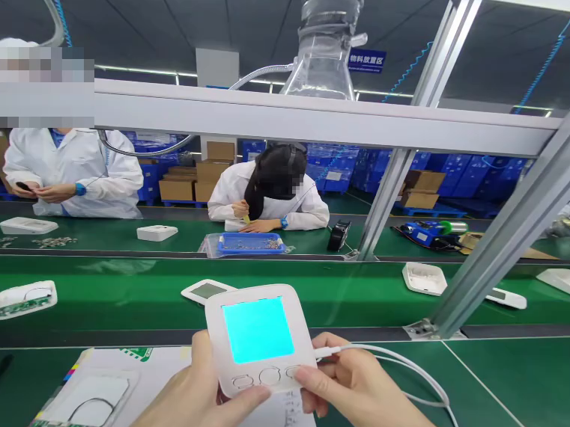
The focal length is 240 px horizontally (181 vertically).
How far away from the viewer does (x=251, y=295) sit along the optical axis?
226mm

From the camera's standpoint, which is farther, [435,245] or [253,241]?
[435,245]

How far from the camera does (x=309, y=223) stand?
1.039m

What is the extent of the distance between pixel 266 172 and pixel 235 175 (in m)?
0.259

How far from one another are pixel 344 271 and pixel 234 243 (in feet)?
1.369

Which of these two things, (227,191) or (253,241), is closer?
(253,241)

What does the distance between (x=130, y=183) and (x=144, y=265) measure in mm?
654

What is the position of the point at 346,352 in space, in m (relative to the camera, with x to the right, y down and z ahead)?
(0.058, 0.177, 0.216)

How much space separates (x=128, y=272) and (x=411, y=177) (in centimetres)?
499.2

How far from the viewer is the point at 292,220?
3.314 ft

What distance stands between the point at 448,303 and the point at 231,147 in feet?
13.128

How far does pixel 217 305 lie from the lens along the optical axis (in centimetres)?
21.8

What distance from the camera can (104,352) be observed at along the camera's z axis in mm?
349

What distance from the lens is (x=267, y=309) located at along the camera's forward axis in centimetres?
22.3

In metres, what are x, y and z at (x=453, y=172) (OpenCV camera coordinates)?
(3.646, -1.146, 5.666)

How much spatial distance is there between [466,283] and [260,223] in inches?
27.29

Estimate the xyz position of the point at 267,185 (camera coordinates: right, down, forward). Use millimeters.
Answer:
(-66, -128, 862)

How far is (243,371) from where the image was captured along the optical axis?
0.663 feet

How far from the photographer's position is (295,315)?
223 mm

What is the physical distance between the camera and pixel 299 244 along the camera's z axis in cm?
109.6
